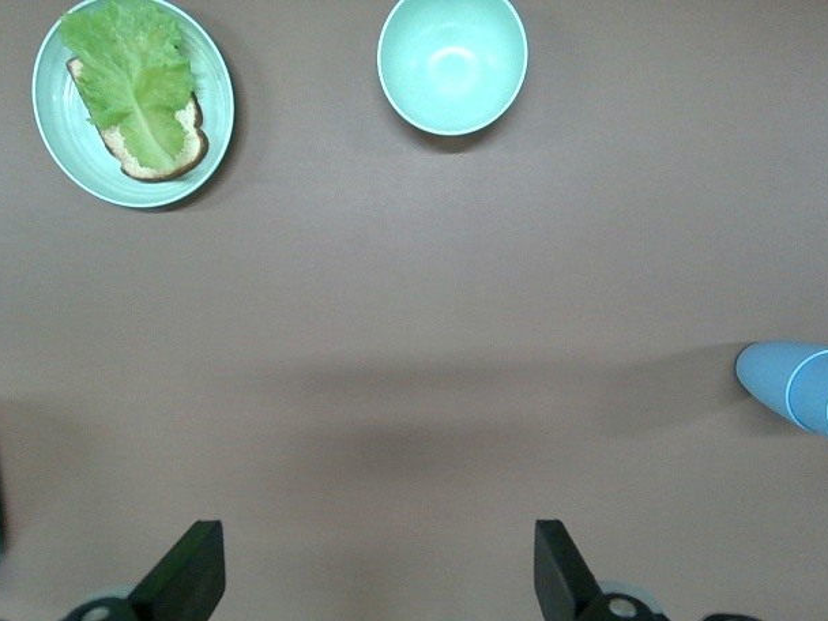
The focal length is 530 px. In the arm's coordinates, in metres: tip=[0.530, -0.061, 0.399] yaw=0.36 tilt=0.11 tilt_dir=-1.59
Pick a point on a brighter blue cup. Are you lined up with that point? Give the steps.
Brighter blue cup: at (816, 398)
Going straight down, the gripper lands at: (420, 318)
Gap right in the image ≈ 0.338 m
Gap up in the image ≈ -0.050 m
Image right, in the arm's axes = (cos(yaw), sin(yaw)) = (cos(0.36), sin(0.36)) = (0.936, 0.352)
Image up, in the arm's axes = (-sin(yaw), cos(yaw)) = (-0.352, 0.936)
Move = gap right · image right + gap up · image up = 0.338 · (0.936, 0.352) + (-0.050) · (-0.352, 0.936) = (0.334, 0.072) m
New position = tip + move = (0.530, -0.061) + (0.334, 0.072) = (0.864, 0.011) m
Length of the move = √(0.334² + 0.072²) = 0.342 m
Lined up (within 0.02 m)? 0.342 ≥ 0.02, so no
